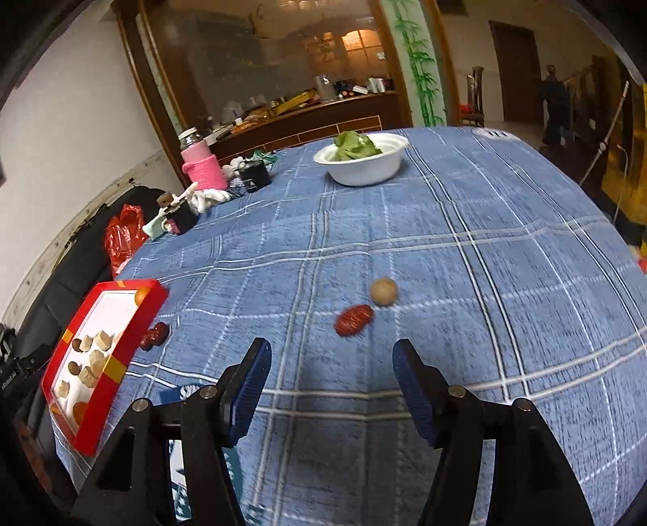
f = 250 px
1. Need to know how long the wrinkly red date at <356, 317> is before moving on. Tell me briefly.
The physical length of the wrinkly red date at <356, 317> comes to roughly 3 cm.
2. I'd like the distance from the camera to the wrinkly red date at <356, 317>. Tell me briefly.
The distance between the lens and the wrinkly red date at <356, 317> is 17 cm.
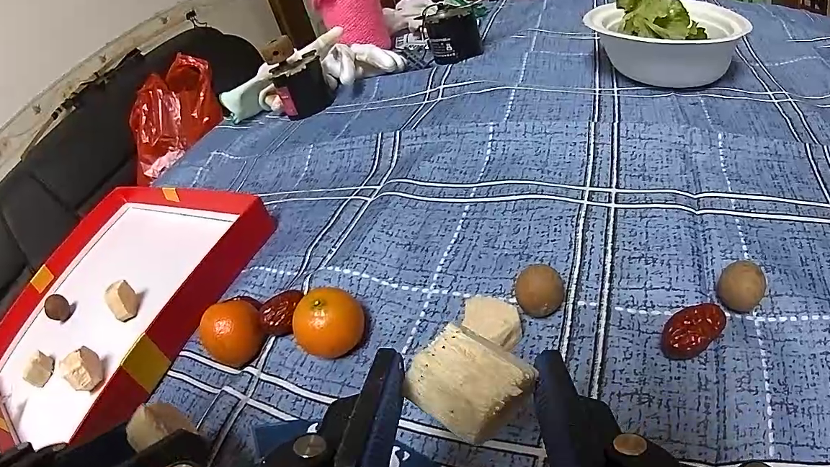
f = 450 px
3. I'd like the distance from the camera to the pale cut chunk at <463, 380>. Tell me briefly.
The distance between the lens and the pale cut chunk at <463, 380> is 11 cm.
